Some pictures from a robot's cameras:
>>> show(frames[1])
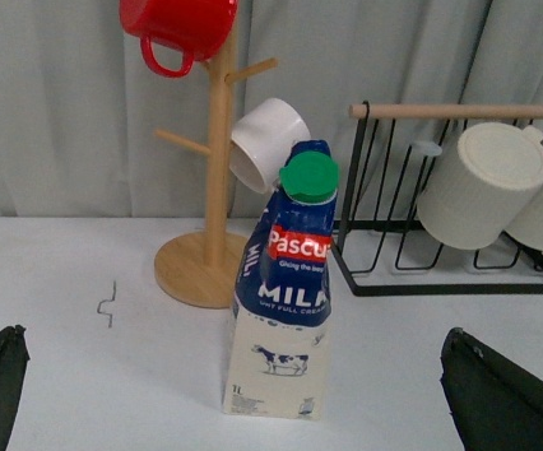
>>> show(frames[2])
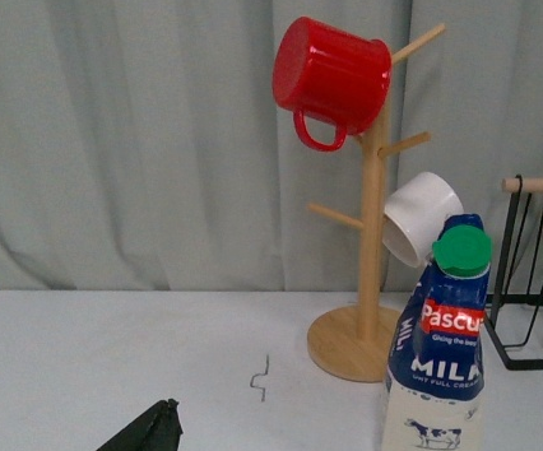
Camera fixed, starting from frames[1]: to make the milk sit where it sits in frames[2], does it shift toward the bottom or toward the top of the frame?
toward the bottom
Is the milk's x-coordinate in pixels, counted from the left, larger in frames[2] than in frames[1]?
yes
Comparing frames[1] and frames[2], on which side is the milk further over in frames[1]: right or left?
left
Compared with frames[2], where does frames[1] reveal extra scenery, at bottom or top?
bottom
